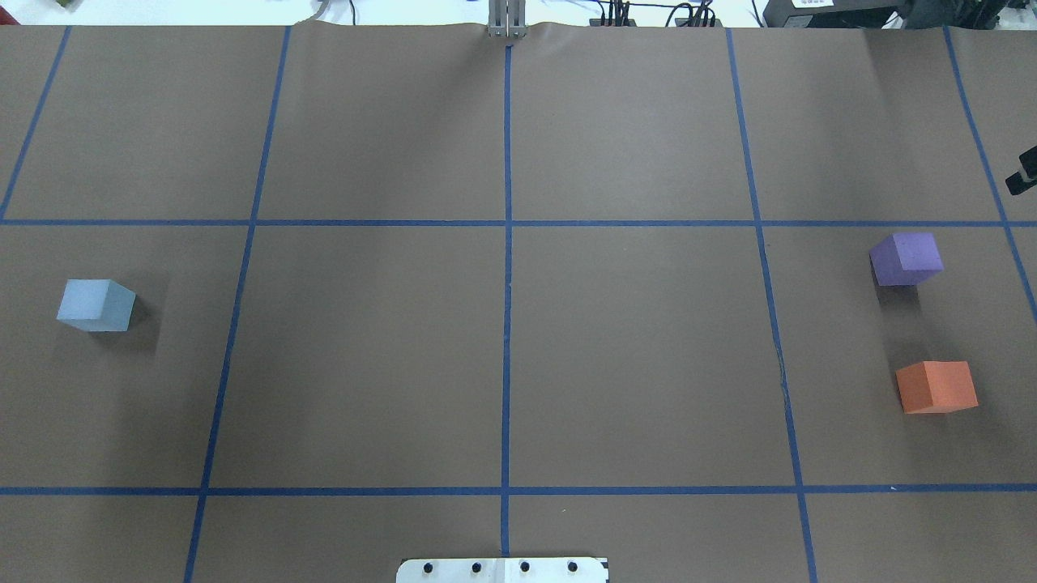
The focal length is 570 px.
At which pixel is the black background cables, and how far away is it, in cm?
(619, 10), 113.1 cm
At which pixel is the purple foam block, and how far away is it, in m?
(899, 258), 0.820 m
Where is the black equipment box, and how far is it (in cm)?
(962, 14), 114.8 cm
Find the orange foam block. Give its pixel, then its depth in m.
(924, 387), 0.761 m
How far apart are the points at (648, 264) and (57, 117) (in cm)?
101.3
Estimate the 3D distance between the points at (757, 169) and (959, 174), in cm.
33.8
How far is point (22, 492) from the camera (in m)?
0.74
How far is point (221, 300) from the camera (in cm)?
85.1
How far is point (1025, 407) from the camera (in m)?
0.81
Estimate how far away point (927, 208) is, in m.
0.92
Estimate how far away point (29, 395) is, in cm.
78.9
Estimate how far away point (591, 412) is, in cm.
79.6
